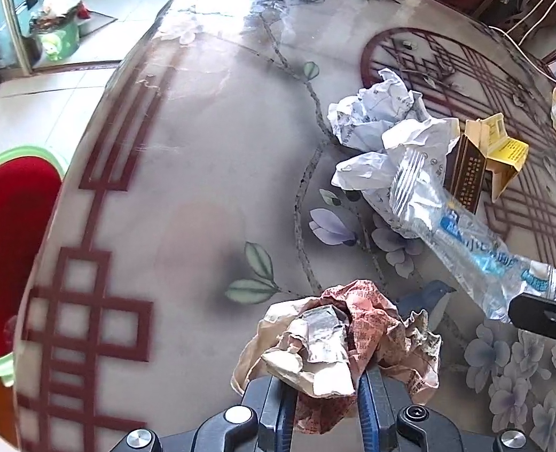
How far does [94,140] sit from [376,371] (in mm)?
246

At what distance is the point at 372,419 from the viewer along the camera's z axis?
72 mm

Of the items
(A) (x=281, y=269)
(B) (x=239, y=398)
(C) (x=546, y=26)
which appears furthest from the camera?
(C) (x=546, y=26)

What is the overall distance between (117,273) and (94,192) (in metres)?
0.063

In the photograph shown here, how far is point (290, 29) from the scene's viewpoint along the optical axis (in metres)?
0.327

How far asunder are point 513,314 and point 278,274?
13.8cm

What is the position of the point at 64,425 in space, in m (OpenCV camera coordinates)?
(-0.132, 0.109, 0.137)

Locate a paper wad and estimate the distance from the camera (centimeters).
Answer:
(346, 340), 9.8 centimeters

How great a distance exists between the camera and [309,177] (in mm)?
239

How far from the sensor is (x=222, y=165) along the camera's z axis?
0.230 m

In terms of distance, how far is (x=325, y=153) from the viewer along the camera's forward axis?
9.93 inches

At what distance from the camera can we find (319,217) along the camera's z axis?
8.87 inches

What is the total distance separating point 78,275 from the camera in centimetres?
17.8

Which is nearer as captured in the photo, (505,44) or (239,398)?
(239,398)

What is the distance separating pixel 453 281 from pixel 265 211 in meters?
0.152

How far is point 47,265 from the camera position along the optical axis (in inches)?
6.97

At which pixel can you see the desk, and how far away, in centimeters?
[181, 179], 21.9 centimeters

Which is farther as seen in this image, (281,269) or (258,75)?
(258,75)

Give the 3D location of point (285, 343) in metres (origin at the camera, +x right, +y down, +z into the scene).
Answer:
(0.002, 0.036, 0.096)
